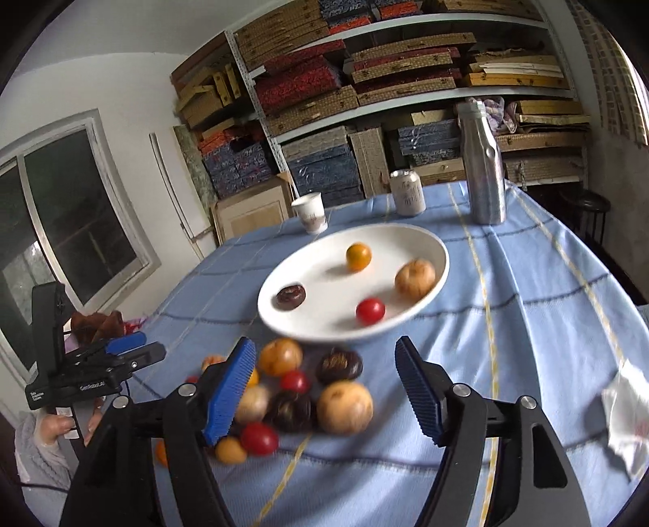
The surface at [205, 265] lies at roughly 0.667 m from the camera.
Of the paper cup at [310, 213] and the counter at [527, 324], the camera is farther from the paper cup.
The distance from the camera to the surface at [259, 321] is 0.351 m.
Along the optical axis, the cylindrical can at [408, 192] lies beyond the round white plate at [430, 243] by 0.140 m.
The shiny red cherry tomato at [370, 310] sits 0.248 m from the camera.
Measured from the camera, the matte speckled skin at [415, 279] is 0.258 m away.
From the lens, the tall metal bottle at [484, 162] is about 0.313 m away.
Of the surface at [372, 87] and the surface at [523, 333], the one sitting further away is the surface at [372, 87].
